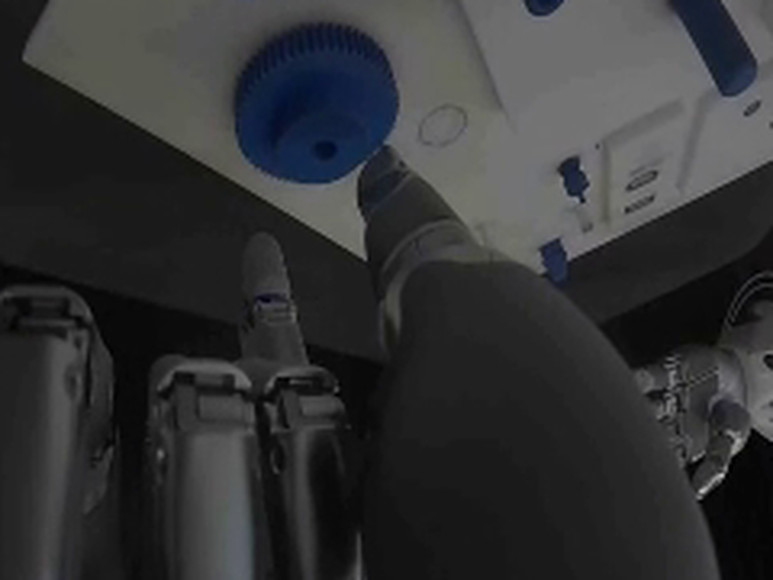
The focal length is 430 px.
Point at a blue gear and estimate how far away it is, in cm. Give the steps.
Pixel: (314, 101)
Opposite edges: (317, 27), (317, 182)
Apparent size = 182 - 27 = 155 px
Physical size ≈ 4.9 cm
Depth = focal length * physical size / apparent size = 430 * 4.9 / 155 = 13.6 cm
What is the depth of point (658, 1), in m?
0.120
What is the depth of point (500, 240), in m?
0.304
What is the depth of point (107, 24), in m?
0.108
